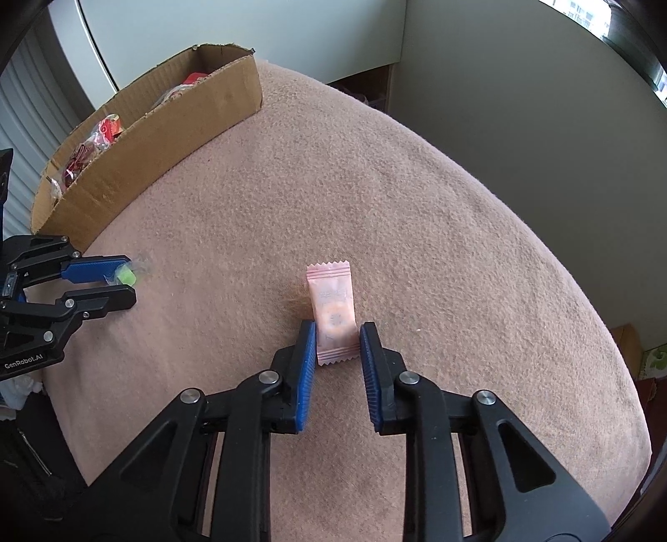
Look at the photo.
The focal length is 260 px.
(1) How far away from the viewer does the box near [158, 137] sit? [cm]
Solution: 15 cm
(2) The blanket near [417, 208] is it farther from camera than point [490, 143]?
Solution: no
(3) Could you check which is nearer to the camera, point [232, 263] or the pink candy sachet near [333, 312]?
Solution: the pink candy sachet near [333, 312]
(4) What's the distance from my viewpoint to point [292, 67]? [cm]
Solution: 37 cm
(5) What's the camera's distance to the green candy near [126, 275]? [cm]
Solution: 14 cm
